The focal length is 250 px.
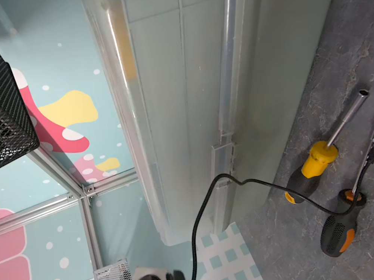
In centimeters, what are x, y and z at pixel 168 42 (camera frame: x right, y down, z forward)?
(-1.7, -7.7, 21.9)

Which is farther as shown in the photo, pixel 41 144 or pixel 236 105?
pixel 41 144

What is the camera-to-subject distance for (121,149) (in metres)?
0.719

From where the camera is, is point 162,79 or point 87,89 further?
point 87,89

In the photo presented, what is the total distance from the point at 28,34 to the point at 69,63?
0.077 metres

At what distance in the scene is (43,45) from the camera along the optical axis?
1.237 feet

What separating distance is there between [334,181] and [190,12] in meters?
0.254

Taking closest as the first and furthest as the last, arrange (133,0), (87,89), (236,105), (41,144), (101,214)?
1. (133,0)
2. (236,105)
3. (87,89)
4. (41,144)
5. (101,214)

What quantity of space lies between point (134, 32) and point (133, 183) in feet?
2.271

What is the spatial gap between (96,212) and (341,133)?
2.359ft

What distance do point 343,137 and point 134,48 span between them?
0.239 m

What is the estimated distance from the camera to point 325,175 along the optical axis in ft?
1.106

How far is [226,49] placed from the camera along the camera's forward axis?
22.8 cm

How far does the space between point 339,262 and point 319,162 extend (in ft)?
0.504

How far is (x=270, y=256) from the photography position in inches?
22.50

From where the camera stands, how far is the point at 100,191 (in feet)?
2.631

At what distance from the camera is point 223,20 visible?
0.214 metres

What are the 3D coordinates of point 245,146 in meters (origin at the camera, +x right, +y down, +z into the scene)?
(0.069, 0.009, 0.317)

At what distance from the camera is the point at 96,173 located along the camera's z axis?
760 mm

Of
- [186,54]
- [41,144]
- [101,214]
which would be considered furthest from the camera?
[101,214]

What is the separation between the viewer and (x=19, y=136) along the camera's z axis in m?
0.254

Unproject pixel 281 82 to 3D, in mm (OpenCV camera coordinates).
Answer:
(97, -56, 282)

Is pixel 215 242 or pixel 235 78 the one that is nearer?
pixel 235 78
